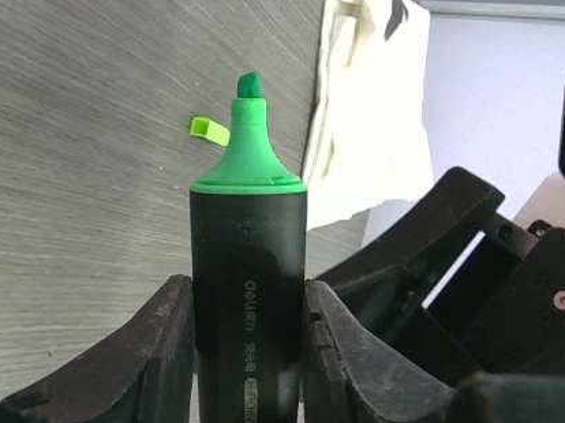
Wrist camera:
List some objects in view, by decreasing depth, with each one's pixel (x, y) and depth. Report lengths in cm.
- small green cap: [208, 128]; 36.1 cm
- small green cap: [249, 164]; 13.3 cm

